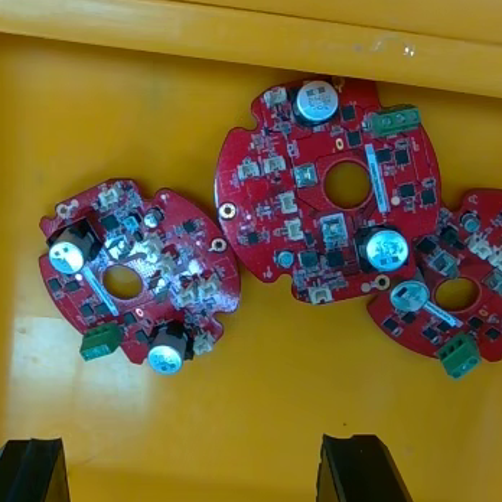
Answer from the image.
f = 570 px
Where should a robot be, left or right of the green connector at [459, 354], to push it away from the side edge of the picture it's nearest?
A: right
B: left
A
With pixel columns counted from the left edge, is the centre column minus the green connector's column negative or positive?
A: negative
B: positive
A
